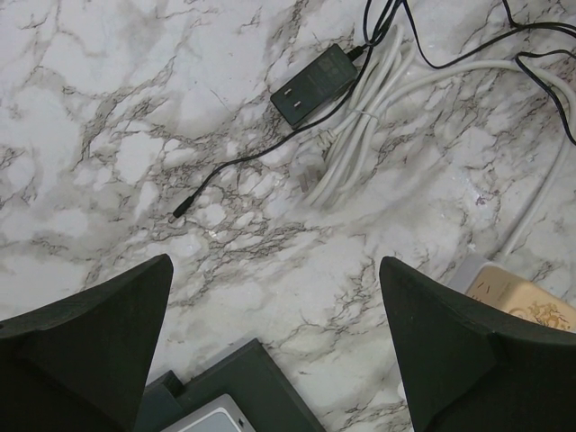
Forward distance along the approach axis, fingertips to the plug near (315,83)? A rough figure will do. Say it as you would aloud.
Twenty centimetres.

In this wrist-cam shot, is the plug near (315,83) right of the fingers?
Yes.

